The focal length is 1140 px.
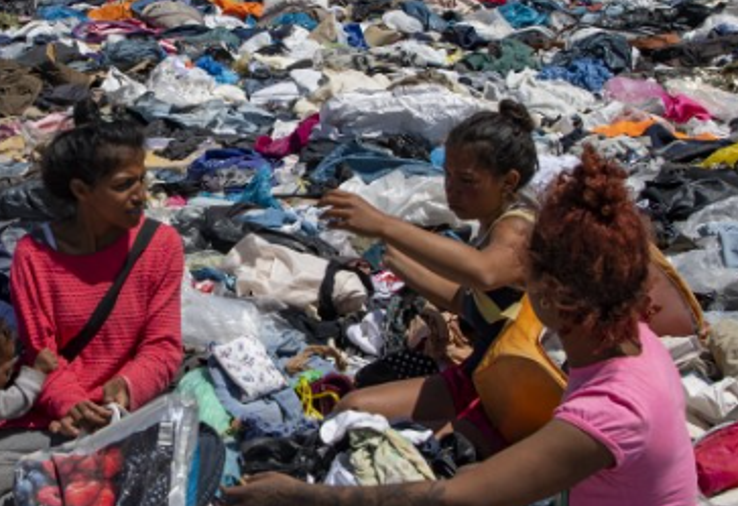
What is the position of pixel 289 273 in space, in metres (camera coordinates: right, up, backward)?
(-0.30, -0.08, -4.29)

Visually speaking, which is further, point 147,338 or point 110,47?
point 110,47

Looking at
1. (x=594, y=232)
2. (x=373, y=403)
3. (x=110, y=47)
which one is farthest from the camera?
(x=110, y=47)

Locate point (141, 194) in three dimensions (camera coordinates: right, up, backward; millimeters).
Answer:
(-604, 155, -2971)

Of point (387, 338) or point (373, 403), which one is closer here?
point (373, 403)

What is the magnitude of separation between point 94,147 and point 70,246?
336 millimetres

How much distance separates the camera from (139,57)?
7228mm

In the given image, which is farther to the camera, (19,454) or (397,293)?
(397,293)

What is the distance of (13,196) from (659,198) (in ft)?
9.29

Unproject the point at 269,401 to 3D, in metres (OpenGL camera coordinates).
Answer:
(-0.31, -0.46, -3.57)

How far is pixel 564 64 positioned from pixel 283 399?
166 inches

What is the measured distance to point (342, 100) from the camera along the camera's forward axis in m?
5.80

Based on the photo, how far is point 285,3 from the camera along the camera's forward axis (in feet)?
27.2

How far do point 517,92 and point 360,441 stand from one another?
3.69 metres

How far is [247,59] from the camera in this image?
23.6 ft

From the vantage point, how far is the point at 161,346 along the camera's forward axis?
3073mm

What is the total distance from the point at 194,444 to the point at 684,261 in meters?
2.48

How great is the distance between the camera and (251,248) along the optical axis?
4.40 meters

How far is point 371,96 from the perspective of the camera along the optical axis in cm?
581

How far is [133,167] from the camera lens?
9.57ft

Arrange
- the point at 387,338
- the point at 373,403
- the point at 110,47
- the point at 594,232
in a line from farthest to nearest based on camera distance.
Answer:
the point at 110,47
the point at 387,338
the point at 373,403
the point at 594,232

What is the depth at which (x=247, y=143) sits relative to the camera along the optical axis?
591cm

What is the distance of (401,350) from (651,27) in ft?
16.6
